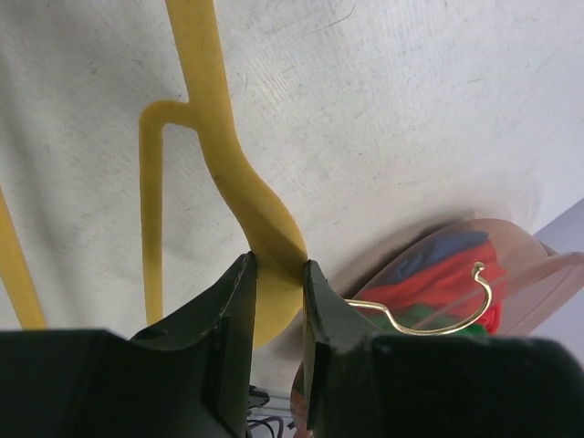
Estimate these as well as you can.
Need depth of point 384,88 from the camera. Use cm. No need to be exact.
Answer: 24cm, roughly.
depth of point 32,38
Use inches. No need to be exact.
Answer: Its depth is about 6in.
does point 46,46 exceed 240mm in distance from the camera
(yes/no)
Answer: No
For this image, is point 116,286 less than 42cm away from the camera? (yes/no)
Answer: Yes
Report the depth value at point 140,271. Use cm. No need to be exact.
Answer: I'd estimate 26cm.
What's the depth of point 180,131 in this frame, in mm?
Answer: Point 180,131 sits about 199mm away.
